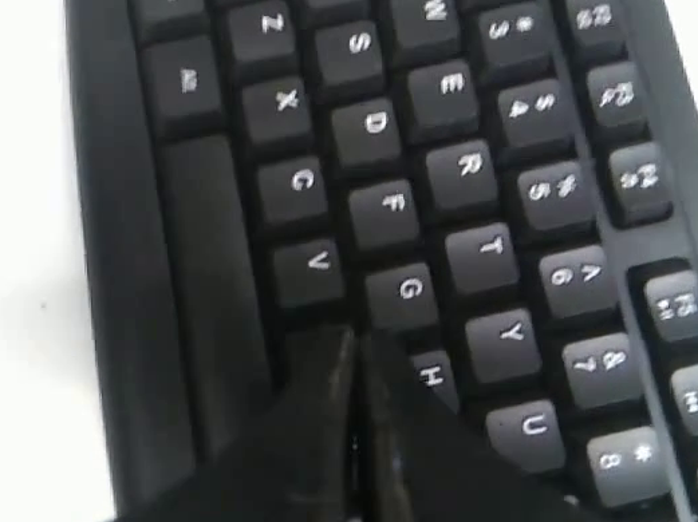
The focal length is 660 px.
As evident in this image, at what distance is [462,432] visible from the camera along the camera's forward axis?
3.20 inches

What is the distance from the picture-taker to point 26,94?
17.1 cm

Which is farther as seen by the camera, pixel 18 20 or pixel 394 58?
pixel 18 20

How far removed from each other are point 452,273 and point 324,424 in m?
0.068

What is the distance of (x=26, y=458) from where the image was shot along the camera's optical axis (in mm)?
159

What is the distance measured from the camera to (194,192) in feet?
0.489

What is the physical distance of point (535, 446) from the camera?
0.459 feet

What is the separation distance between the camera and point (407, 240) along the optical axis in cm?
14.6

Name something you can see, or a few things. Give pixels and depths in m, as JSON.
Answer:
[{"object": "keyboard", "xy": [456, 174], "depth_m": 0.148}]

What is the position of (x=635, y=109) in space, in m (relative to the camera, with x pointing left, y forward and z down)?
(-0.065, 0.149, -0.035)

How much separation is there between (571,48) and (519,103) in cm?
1.9

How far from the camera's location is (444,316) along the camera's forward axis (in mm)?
146

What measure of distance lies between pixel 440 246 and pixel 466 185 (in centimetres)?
1.5

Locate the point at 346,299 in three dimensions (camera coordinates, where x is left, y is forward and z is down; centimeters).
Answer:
(0.1, 14.5, 0.8)

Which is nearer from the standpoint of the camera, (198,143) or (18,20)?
(198,143)

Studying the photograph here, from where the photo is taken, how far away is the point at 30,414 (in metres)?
0.160

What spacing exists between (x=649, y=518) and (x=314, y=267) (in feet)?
0.282
